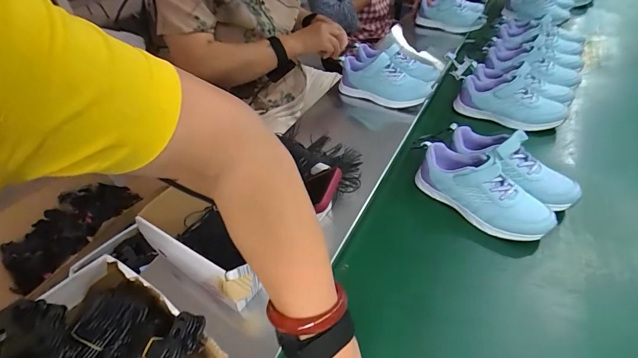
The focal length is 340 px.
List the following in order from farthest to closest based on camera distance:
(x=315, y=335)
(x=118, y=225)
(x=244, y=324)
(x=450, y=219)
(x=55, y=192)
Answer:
(x=55, y=192), (x=118, y=225), (x=450, y=219), (x=244, y=324), (x=315, y=335)

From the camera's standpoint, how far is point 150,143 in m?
0.21

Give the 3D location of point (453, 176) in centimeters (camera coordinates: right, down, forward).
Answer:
(21.7, -0.4, 55.1)

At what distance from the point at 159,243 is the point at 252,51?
441mm

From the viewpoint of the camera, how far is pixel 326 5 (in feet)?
3.43

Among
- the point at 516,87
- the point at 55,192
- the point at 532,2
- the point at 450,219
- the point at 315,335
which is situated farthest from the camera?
the point at 55,192

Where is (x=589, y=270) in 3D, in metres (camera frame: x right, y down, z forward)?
(0.386, 0.130, 0.487)

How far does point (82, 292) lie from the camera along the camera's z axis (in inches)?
15.95

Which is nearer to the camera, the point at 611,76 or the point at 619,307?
the point at 619,307

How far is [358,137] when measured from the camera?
876mm

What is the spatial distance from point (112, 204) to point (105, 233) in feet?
1.58

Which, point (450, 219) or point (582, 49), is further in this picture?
point (582, 49)

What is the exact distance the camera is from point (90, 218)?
122.0cm

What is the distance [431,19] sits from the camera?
3.398 ft

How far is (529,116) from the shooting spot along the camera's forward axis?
28.16 inches

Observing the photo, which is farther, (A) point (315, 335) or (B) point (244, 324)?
(B) point (244, 324)

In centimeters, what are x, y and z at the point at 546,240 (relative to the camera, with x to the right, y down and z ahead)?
(34.3, 9.2, 51.5)

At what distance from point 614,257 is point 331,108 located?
624 mm

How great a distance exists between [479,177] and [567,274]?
17.6cm

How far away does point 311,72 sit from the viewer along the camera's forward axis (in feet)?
3.52

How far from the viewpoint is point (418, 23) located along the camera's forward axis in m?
1.08

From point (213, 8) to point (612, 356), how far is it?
881mm

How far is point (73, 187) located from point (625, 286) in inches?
64.60
